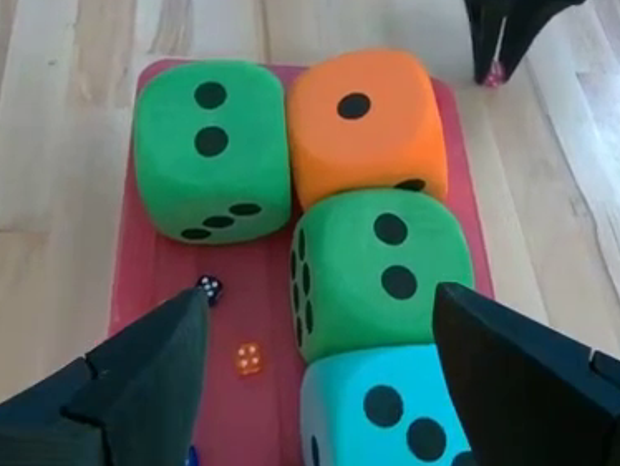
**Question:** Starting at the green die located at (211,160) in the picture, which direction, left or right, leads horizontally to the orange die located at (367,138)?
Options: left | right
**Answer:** right

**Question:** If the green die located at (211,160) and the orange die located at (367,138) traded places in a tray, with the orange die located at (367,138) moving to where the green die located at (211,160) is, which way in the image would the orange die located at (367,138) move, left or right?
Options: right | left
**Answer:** left

